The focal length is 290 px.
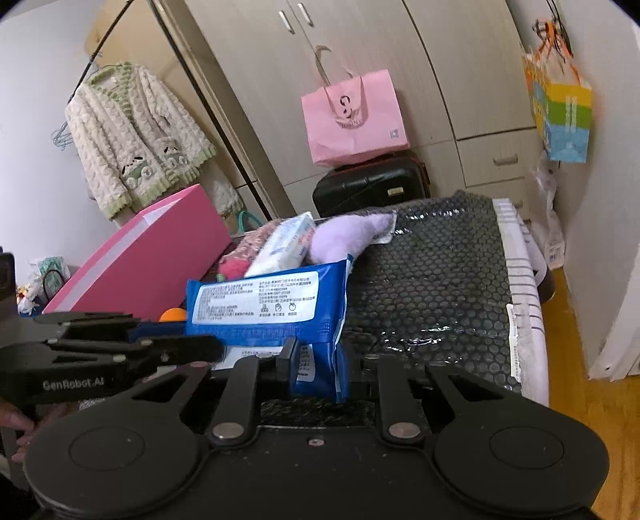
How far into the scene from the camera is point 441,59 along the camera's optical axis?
702 millimetres

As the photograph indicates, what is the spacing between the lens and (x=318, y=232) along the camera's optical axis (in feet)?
0.925

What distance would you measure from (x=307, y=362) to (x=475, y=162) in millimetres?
1060

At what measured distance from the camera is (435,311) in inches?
7.96

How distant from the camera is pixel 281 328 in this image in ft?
0.524

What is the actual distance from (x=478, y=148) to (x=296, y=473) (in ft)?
3.664

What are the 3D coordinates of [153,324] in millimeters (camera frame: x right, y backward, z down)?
(-123, -201, 35)

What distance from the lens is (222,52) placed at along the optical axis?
33.46 inches

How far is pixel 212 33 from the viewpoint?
2.617 ft

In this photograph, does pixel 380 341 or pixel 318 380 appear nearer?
pixel 318 380

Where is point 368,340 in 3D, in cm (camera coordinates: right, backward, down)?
(3.8, -20.8, 4.5)

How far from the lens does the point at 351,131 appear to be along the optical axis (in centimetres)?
84.0

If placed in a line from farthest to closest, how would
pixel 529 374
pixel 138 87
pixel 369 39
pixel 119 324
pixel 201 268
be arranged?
pixel 138 87 > pixel 369 39 > pixel 201 268 > pixel 119 324 > pixel 529 374

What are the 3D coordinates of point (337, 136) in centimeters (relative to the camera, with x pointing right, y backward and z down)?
(6.7, -86.4, -44.4)

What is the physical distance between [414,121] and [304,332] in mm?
977

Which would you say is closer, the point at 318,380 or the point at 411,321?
the point at 318,380

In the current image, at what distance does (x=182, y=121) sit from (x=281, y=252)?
1.164 meters

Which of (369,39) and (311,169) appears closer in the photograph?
(369,39)

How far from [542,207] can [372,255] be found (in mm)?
916

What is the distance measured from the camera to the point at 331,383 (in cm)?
13.4

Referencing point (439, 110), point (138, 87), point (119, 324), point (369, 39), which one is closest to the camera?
point (119, 324)

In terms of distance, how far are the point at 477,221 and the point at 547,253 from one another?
90.1cm

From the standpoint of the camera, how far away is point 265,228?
31.1 centimetres
